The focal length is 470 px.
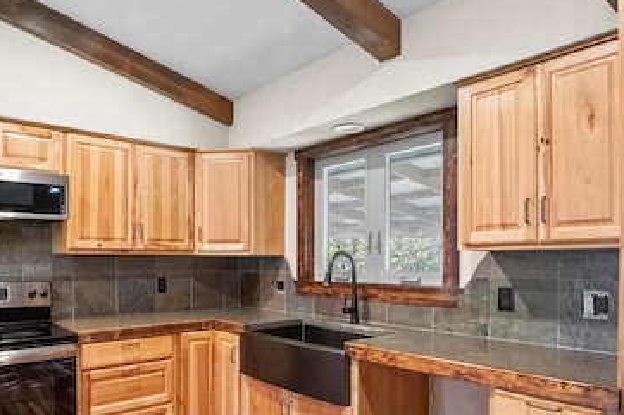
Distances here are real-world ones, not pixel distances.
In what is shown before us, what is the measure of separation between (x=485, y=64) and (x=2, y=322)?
117 inches

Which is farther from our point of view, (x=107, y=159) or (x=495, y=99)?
(x=107, y=159)

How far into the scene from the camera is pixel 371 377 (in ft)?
7.43

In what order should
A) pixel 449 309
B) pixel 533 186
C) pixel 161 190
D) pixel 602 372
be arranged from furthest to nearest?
1. pixel 161 190
2. pixel 449 309
3. pixel 533 186
4. pixel 602 372

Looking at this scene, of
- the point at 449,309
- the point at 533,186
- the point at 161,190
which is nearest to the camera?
the point at 533,186

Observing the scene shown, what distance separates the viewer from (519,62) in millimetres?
2082

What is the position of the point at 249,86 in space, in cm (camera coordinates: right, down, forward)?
(-45, -82, 337)

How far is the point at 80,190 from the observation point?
281cm

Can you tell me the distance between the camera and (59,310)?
116 inches

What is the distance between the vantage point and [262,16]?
2620mm

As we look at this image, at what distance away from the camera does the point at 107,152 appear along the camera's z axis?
2963 mm

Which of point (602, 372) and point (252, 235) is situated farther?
point (252, 235)

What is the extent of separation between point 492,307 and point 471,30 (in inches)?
50.7

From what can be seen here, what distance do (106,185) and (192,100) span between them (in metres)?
0.88

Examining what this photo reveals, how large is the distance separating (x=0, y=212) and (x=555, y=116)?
8.77 feet

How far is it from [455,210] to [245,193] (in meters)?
1.47

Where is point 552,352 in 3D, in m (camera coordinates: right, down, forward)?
(1.02, 0.63, 2.06)

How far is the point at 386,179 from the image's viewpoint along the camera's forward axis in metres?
3.01

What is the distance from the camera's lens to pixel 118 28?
9.36 feet

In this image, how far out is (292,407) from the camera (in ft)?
8.15

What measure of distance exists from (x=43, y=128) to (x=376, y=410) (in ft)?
8.01

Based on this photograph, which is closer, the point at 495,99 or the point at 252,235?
the point at 495,99

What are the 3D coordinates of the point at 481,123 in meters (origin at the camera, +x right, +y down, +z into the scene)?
(0.73, -0.35, 2.19)
